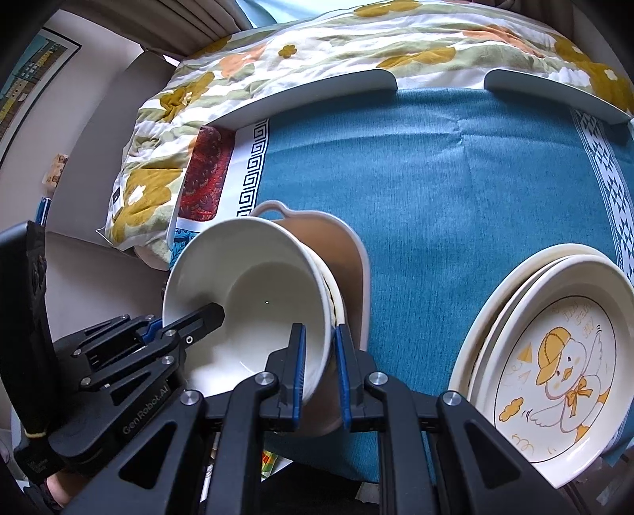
**Question:** In this picture, how far from the camera is the surface at (441, 166)? I need it in inches. Answer in JSON.
**Answer:** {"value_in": 7.2}

**Question:** Tell me which of the surface at (406, 245) and the surface at (230, 171) sits nearer to the lens. Answer in JSON.
**Answer:** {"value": "surface at (406, 245)"}

**Question:** distance camera the surface at (127, 291)
I need it in inches. Answer in JSON.
**Answer:** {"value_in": 33.6}

**Question:** What's the as-the-crow-flies distance from the surface at (230, 171) to the surface at (318, 345)? I need it in inches. Answer in JSON.
**Answer:** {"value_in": 10.3}

**Question:** Can you tell me whether the surface at (130, 272) or the surface at (115, 227) is closer to the camera? Answer in JSON.
**Answer:** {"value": "surface at (115, 227)"}

